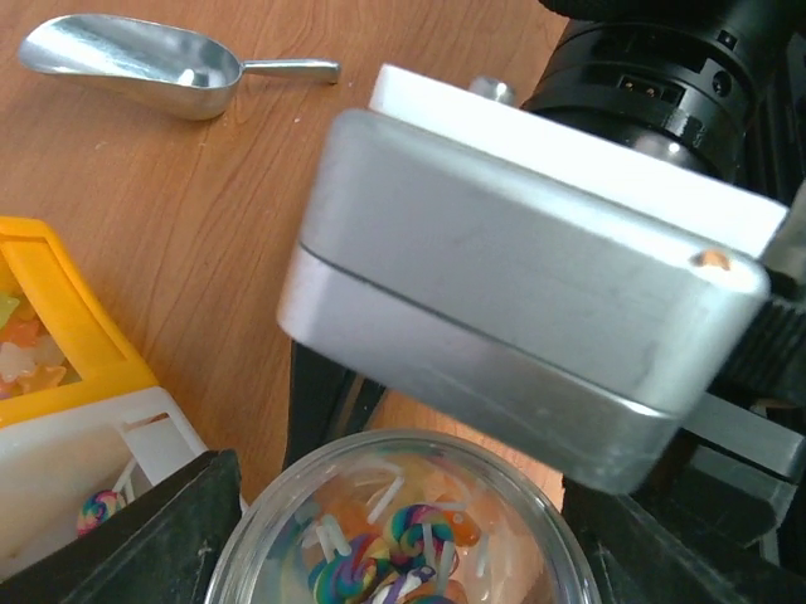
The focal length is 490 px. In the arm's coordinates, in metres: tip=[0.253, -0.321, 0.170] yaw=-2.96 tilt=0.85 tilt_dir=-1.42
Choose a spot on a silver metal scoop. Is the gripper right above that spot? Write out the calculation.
Silver metal scoop: at (174, 69)
Spot straight below the gripper: (402, 481)
Gap right in the picture ≈ -0.140 m
Gap up in the picture ≈ 0.255 m
Picture right, in the arm's axes = (cos(yaw), sin(yaw)) = (cos(-2.96), sin(-2.96)) = (-0.984, -0.181)
Picture up, in the arm's axes = (-sin(yaw), cos(yaw)) = (0.181, -0.984)
Move = gap right × picture right + gap up × picture up = -0.140 × (-0.984, -0.181) + 0.255 × (0.181, -0.984) = (0.184, -0.226) m
Goal = tip + move = (0.253, -0.321) + (0.184, -0.226) = (0.437, -0.547) m
Distance to move = √(0.184² + (-0.226)²) = 0.291 m
Lined up (within 0.02 m)? 0.291 ≥ 0.02, so no
